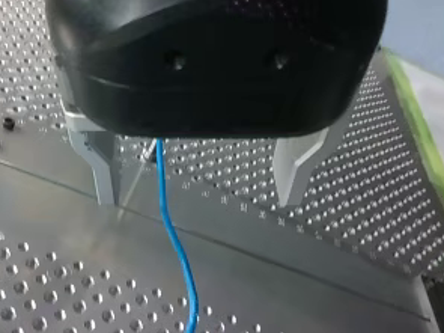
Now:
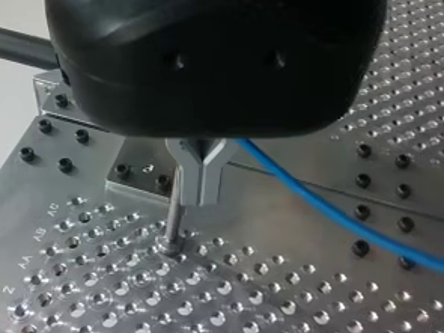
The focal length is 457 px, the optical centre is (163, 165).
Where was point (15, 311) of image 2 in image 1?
out of view
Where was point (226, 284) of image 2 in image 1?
out of view
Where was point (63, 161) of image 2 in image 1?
out of view
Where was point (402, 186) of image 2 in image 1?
out of view
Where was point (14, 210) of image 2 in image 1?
out of view
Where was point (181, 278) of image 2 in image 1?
out of view
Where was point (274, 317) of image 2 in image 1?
out of view
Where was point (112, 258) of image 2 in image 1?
out of view
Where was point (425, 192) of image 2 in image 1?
[16, 147]
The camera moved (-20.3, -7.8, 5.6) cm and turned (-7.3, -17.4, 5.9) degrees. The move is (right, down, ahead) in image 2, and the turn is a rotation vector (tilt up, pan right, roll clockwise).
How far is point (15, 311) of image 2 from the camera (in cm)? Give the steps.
Match in image 1: out of view, so can't triangulate
Depth by eye ≈ 26.7 cm
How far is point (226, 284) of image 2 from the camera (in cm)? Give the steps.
Match in image 1: out of view, so can't triangulate
Depth by eye ≈ 28.7 cm
